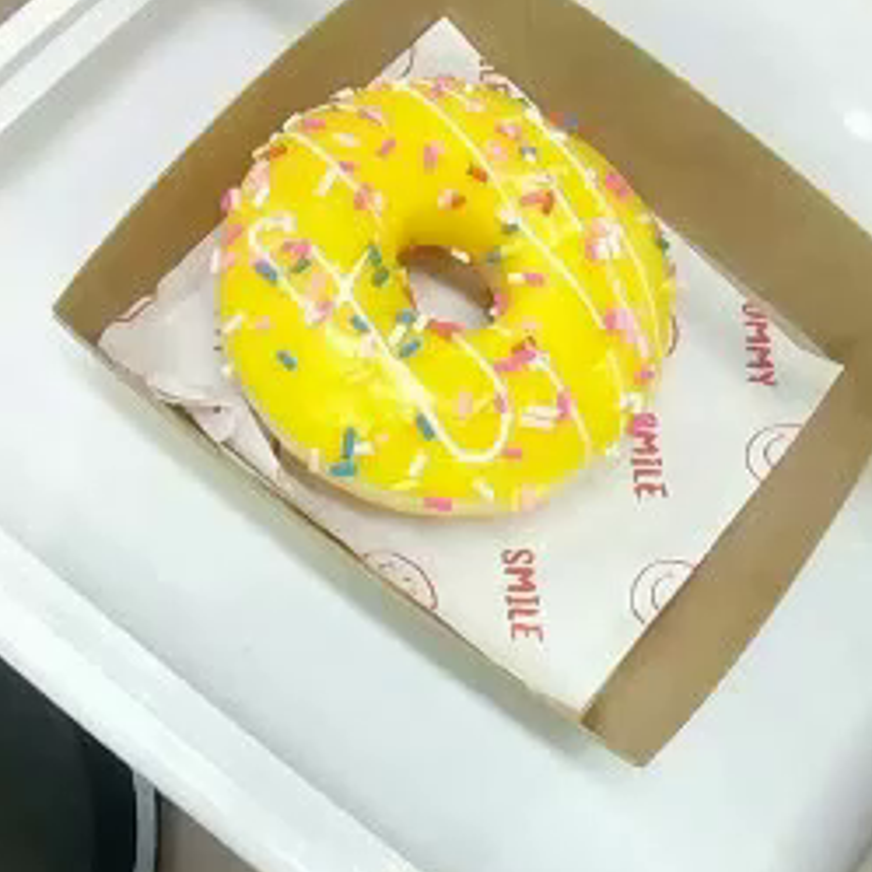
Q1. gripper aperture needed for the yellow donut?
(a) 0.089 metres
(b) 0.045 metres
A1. (a)

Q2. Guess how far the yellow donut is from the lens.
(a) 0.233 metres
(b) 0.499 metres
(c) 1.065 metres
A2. (a)

